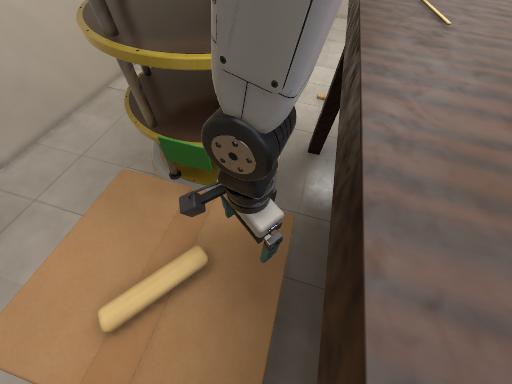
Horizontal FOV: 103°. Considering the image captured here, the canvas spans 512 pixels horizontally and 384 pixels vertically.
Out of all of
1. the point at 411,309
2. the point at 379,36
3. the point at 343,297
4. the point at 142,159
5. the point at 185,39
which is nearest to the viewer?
the point at 411,309

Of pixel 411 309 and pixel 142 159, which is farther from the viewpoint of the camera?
pixel 142 159

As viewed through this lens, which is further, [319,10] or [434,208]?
[434,208]

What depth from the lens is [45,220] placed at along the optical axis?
89.3cm

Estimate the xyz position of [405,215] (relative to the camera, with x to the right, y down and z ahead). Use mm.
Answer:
(120, 19, 163)

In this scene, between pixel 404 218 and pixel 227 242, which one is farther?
pixel 227 242

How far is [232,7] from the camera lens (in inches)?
3.94

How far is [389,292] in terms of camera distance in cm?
13.1

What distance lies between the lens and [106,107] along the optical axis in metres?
1.33

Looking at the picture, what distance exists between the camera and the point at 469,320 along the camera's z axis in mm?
125

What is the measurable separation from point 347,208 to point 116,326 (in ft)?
1.47

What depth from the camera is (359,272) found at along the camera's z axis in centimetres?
14.2

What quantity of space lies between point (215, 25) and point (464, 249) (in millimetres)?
224

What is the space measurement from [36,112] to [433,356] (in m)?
1.72

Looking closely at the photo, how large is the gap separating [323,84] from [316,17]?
1.79 m

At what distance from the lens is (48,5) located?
1.05 metres

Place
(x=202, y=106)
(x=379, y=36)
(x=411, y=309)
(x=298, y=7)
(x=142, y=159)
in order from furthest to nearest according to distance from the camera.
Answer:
1. (x=142, y=159)
2. (x=202, y=106)
3. (x=379, y=36)
4. (x=411, y=309)
5. (x=298, y=7)

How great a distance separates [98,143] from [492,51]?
60.42 inches

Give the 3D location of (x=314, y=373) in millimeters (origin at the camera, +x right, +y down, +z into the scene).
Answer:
(189, 587, 657)

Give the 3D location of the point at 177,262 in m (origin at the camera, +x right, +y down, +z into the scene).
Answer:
(-0.165, 0.149, 0.429)

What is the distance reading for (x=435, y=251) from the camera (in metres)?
0.15

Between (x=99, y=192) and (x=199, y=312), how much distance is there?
89.4 cm

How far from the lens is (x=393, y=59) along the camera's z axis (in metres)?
0.32
